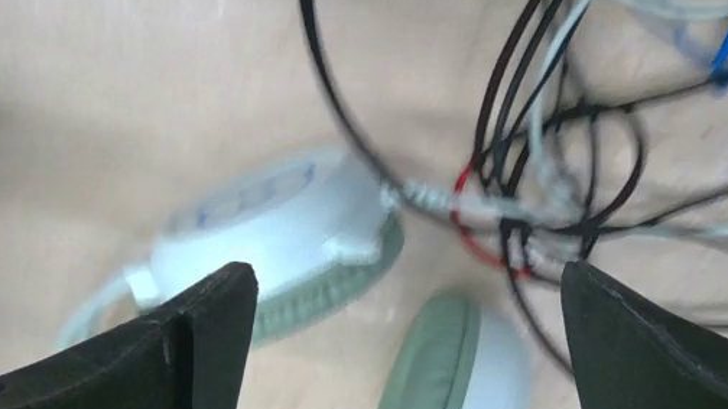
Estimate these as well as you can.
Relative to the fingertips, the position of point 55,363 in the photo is lower.
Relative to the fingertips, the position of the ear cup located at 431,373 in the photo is lower.
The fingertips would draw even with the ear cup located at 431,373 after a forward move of 26 millimetres.
